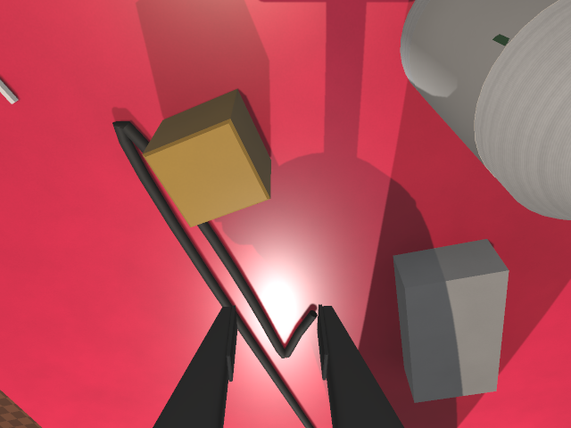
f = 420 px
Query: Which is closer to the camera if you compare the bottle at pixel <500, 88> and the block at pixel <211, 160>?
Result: bottle
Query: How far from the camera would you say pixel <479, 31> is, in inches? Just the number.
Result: 4.5
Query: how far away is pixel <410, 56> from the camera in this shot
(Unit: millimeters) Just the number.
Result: 163
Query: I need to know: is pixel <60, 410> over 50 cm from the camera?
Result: no
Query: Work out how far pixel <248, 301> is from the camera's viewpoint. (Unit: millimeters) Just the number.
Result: 252
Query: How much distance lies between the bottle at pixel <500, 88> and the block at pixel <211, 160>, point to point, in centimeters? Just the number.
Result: 10.3
